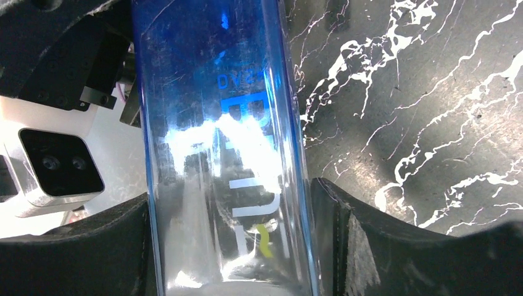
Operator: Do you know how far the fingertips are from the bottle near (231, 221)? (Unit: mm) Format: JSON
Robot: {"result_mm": 48}
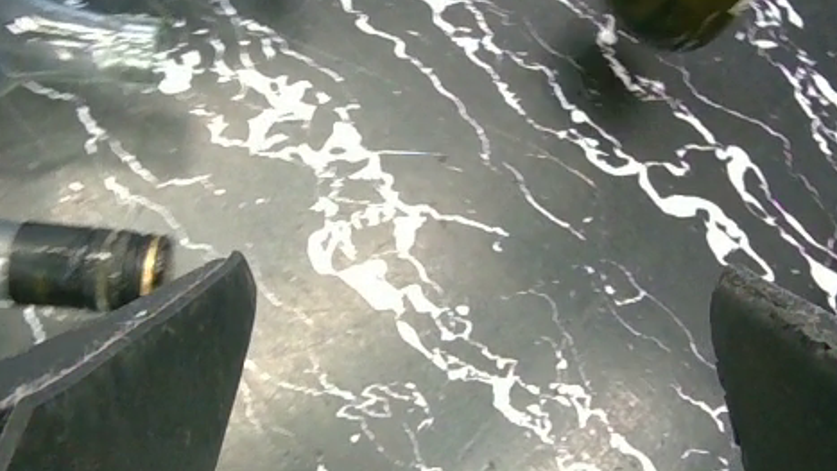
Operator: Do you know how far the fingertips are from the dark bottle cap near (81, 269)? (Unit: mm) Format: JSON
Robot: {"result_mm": 168}
